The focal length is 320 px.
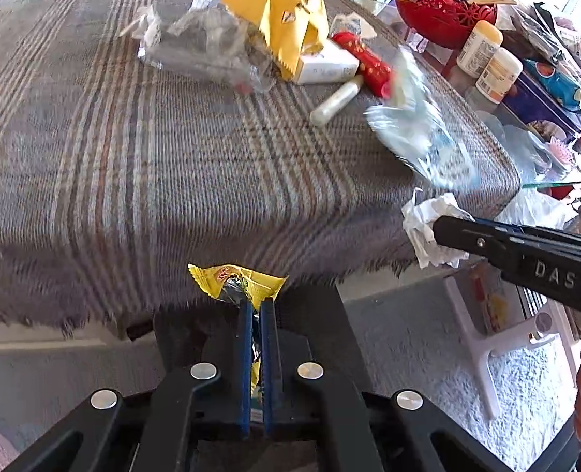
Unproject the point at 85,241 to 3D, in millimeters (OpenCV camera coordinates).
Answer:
(-108, 4, 144)

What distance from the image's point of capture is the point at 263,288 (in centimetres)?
13.2

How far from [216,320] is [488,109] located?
48.8 centimetres

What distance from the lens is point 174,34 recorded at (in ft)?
0.715

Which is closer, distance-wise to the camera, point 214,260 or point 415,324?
point 214,260

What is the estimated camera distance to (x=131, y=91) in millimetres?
200

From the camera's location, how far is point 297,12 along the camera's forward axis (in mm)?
193

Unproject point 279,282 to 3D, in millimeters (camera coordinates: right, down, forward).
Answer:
(-5, 20, 137)

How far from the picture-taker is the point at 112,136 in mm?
174

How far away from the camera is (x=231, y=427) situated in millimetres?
63

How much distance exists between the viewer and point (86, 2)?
284mm

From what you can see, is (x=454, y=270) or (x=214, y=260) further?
(x=454, y=270)

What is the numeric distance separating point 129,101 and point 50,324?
0.204 metres

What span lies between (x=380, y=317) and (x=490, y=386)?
1.117 ft

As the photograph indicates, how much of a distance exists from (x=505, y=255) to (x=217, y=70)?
225 millimetres

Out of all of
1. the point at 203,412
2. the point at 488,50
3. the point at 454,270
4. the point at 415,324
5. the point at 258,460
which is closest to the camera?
the point at 203,412

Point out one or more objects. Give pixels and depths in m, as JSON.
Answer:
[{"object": "red basket", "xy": [438, 9], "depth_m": 0.387}, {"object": "plaid-covered table", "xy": [102, 144], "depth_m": 0.169}, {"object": "white stool", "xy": [506, 340], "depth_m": 0.521}, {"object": "red wrapper", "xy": [366, 61], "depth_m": 0.267}, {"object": "white box", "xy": [325, 69], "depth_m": 0.248}, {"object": "white tube", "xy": [335, 102], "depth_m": 0.231}]

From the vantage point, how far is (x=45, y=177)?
0.480 ft
